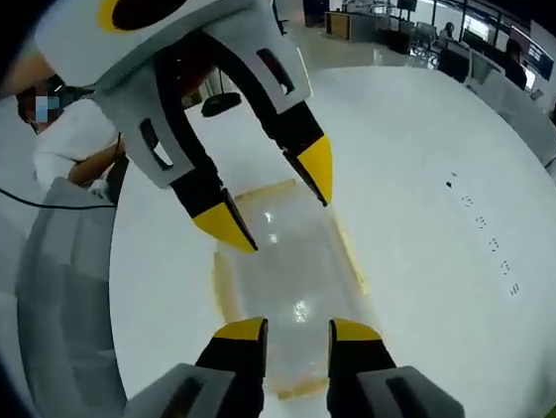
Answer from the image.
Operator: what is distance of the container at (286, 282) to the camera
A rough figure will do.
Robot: about 220 millimetres
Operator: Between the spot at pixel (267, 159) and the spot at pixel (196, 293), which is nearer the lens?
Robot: the spot at pixel (196, 293)
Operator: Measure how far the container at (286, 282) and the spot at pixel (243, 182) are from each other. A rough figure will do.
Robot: about 162 millimetres
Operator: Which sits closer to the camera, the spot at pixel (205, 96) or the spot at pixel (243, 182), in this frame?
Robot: the spot at pixel (243, 182)
